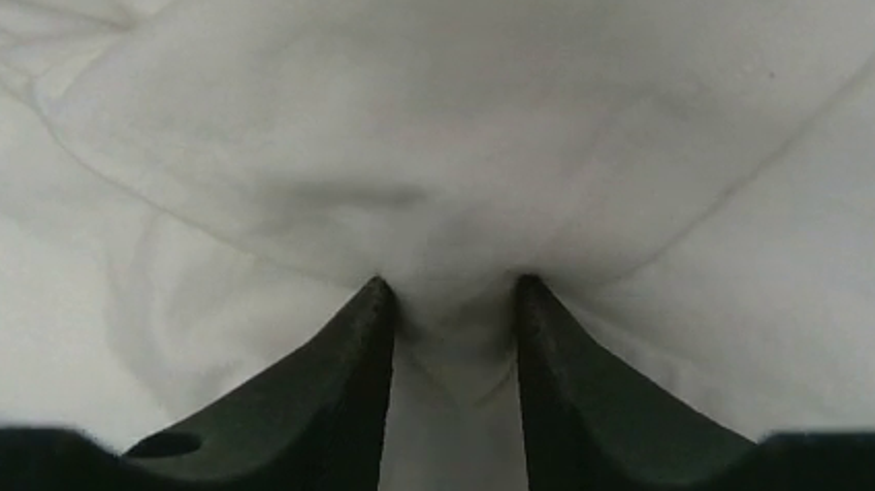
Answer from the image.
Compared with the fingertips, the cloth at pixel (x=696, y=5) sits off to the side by 4.0 cm to the right.
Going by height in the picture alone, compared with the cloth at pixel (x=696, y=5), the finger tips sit lower.
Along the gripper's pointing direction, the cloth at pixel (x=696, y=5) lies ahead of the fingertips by 2.8 cm.
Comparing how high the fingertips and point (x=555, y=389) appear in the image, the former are higher.
